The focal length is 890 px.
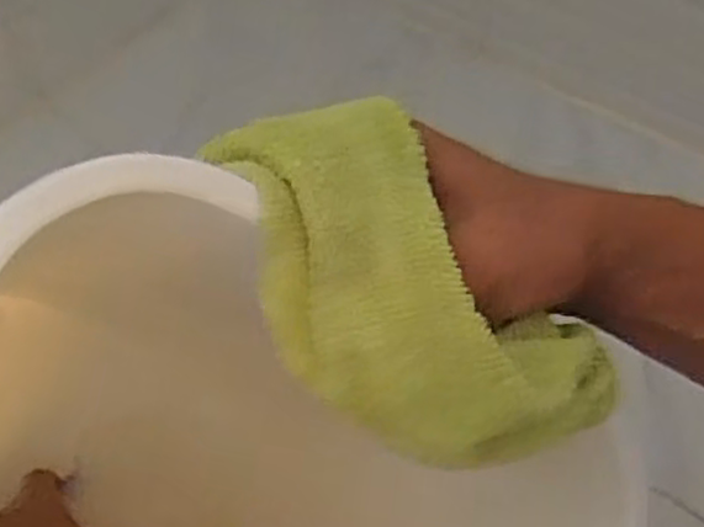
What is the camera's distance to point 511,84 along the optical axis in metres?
1.005

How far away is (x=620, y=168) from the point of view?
953mm

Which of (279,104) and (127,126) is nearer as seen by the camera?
(127,126)

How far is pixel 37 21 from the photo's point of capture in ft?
2.646

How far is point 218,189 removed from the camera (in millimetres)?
245

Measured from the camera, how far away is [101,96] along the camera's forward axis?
35.31 inches

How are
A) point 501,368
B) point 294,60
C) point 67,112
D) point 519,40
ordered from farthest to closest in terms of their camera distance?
point 294,60, point 519,40, point 67,112, point 501,368

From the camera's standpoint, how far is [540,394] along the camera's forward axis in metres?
0.250

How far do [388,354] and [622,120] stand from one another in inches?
29.65

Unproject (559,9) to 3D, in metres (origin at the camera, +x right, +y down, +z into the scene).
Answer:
(0.209, -0.257, 0.906)

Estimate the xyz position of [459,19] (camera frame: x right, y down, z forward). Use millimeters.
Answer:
(120, -273, 996)

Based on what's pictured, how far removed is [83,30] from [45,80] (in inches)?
2.63

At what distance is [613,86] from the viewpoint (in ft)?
3.008

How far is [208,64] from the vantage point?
3.339 feet

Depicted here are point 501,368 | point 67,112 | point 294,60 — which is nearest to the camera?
point 501,368

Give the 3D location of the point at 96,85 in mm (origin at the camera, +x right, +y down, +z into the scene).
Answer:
(-259, -181, 892)

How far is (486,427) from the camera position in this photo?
0.257 metres

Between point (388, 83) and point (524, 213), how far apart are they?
808 millimetres

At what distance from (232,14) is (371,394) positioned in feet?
2.730

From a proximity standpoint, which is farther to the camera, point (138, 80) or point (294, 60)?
point (294, 60)

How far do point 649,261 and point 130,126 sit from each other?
2.403ft

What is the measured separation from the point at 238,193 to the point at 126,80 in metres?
0.728

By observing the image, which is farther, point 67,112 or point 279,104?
point 279,104
